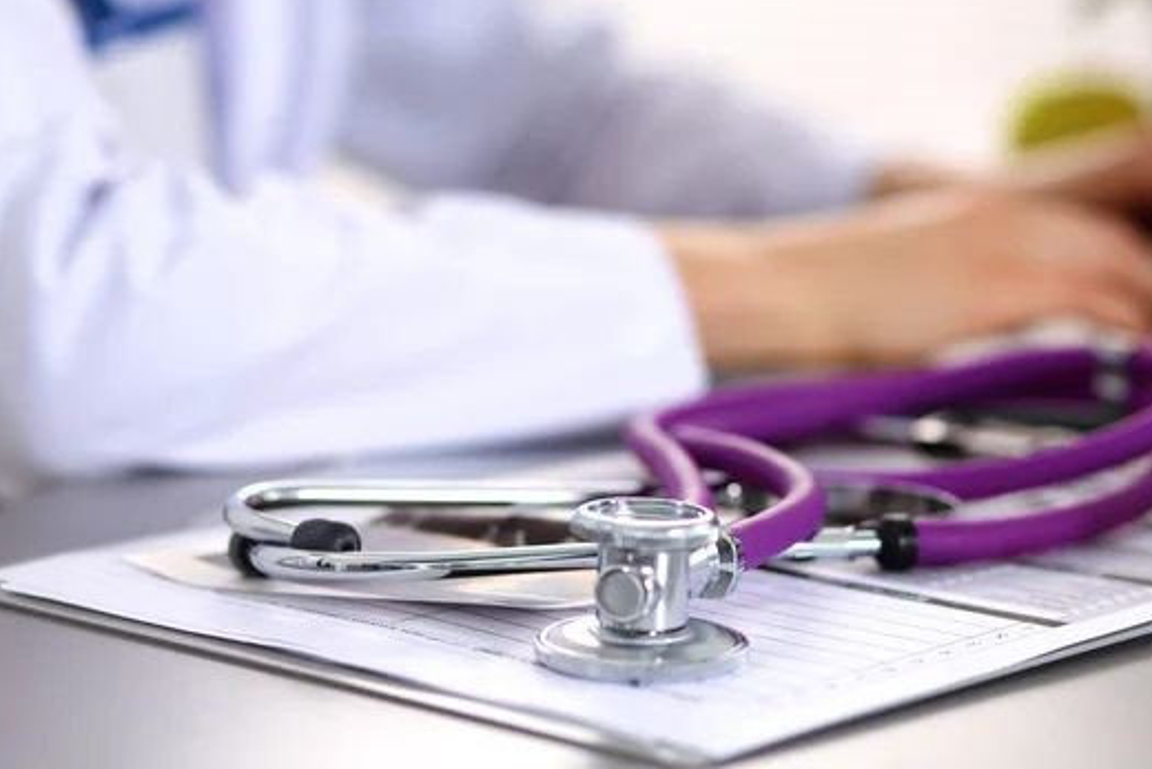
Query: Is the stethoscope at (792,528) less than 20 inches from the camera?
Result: No
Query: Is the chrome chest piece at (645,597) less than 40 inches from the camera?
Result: Yes
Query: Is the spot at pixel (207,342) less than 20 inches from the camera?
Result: No
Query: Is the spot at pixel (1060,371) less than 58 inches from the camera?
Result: Yes
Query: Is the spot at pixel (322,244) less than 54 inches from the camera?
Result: Yes
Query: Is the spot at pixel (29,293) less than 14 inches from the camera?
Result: No
